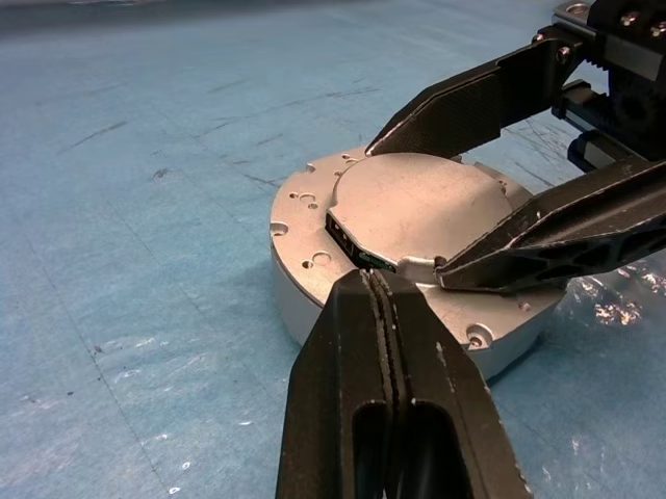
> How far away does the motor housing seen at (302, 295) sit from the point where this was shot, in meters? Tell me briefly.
In this image, the depth of the motor housing seen at (302, 295) is roughly 0.112 m.
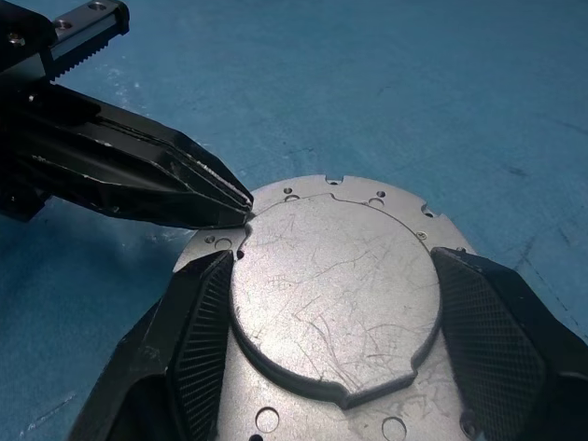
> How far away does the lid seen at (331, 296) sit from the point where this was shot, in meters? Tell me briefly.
In this image, the depth of the lid seen at (331, 296) is roughly 0.095 m.
